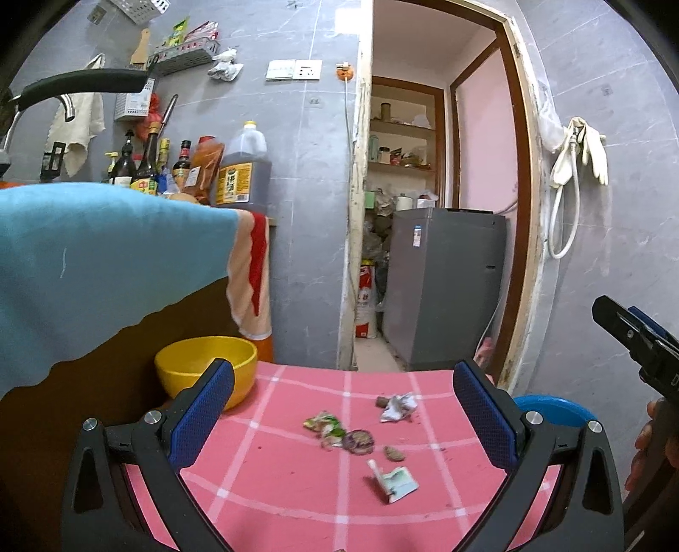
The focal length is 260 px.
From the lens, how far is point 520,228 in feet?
2.768

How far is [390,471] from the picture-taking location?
207mm

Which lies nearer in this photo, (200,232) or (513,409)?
(513,409)

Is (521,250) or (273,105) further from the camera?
(521,250)

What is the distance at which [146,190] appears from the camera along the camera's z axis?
46.2cm

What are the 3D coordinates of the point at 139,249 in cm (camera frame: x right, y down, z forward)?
(-16.1, -2.9, 16.1)

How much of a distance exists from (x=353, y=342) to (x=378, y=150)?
5.375 feet

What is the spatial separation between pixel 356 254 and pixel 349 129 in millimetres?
371

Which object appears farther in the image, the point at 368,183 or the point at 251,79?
the point at 368,183

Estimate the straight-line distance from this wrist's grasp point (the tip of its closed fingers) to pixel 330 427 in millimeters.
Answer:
162

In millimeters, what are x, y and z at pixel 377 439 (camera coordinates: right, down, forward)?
(43, 176, 260)

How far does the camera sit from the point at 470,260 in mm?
1133

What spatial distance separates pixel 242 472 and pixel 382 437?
0.160 m

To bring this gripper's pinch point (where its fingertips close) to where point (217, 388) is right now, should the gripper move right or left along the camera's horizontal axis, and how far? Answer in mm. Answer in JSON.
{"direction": "left", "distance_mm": 47}

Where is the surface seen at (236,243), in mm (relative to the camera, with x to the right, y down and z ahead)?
(-173, -70, 406)

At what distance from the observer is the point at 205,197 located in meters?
0.535

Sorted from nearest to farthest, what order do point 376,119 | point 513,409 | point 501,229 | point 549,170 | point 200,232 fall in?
point 513,409
point 200,232
point 549,170
point 501,229
point 376,119

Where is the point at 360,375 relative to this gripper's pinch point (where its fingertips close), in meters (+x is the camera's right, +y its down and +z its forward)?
(0.031, 0.108, 0.267)

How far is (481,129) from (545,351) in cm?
138.8

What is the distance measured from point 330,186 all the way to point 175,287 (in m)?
0.537

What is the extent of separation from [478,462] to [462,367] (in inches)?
8.39

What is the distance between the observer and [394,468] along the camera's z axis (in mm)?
215

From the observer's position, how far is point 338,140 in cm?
66.1

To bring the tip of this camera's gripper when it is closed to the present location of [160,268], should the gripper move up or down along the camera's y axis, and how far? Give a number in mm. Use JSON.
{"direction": "up", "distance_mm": 52}

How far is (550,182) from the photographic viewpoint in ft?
2.011

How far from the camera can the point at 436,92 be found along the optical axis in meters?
1.656

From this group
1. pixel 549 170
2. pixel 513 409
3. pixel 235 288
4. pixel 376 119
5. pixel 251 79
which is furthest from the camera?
pixel 376 119
